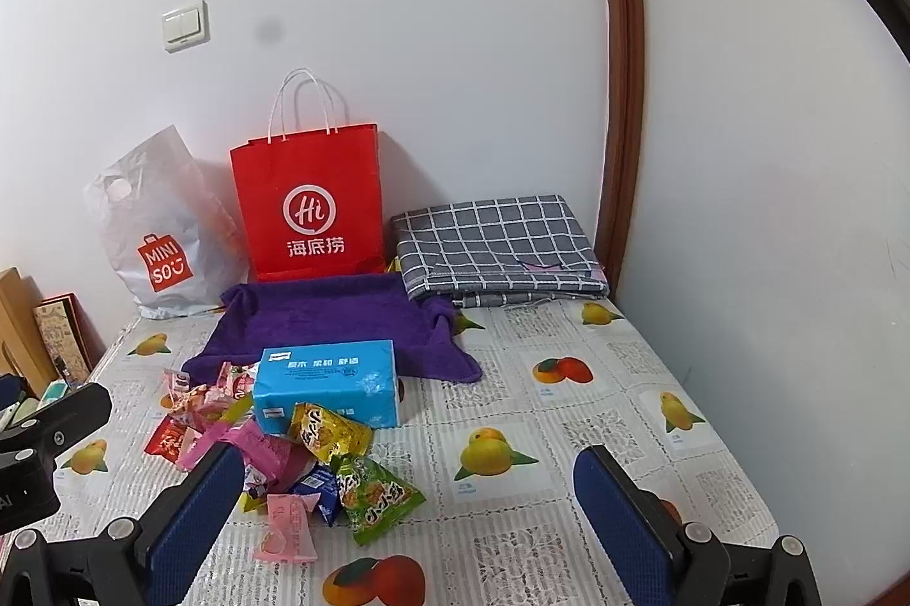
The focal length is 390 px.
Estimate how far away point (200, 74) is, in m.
0.515
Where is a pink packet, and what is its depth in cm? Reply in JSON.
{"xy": [285, 540], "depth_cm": 28.2}
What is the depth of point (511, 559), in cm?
28.5
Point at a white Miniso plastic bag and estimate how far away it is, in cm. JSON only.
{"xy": [172, 243], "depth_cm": 55.3}
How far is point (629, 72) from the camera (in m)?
0.528
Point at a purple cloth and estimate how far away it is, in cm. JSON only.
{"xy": [360, 307], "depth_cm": 61.9}
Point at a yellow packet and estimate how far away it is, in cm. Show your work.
Location: (328, 434)
Endpoints: (291, 421), (365, 452)
Apparent span = √((365 − 291)² + (452 − 421)²) = 80 px
Physical span ≈ 8.2 cm
Distance from the camera = focal length × physical span / apparent span = 390 × 8.2 / 80 = 40.0 cm
